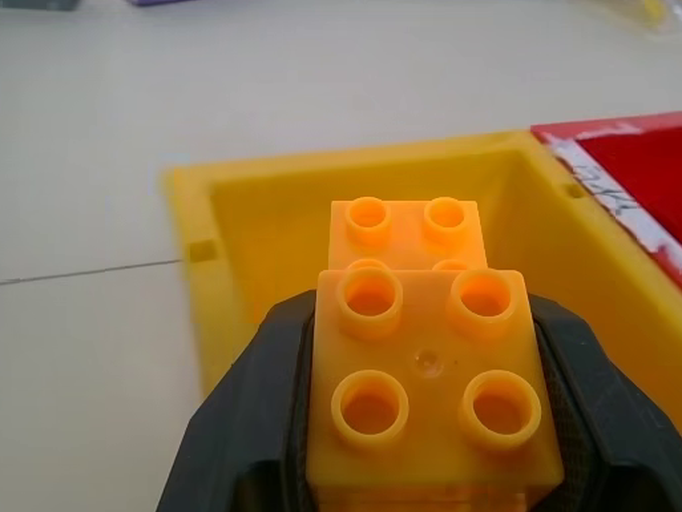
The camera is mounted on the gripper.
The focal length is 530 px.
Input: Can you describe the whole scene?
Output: Dark gripper fingers hold orange studded toy bricks in the foreground, with an open yellow bin behind them. A red container with a torn whitish strip along its edge sits to the right of the bin. The surface underneath is pale, with a thin dark line running across it on the left.
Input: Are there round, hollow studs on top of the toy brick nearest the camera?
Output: Yes, there are.
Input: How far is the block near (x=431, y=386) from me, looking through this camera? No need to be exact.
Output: 72 millimetres
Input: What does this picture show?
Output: A gripper holds orange toy building blocks above a yellow bin on a pale surface.
